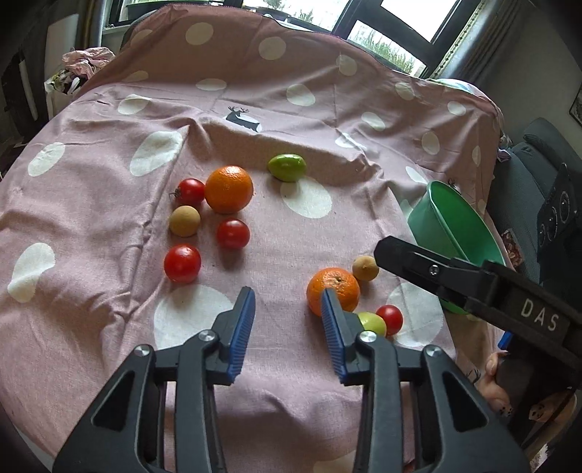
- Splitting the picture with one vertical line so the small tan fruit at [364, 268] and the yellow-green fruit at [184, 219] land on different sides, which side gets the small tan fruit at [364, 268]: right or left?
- right
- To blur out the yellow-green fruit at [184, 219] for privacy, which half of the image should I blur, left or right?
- left
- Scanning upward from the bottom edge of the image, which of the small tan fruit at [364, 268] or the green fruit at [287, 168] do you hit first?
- the small tan fruit
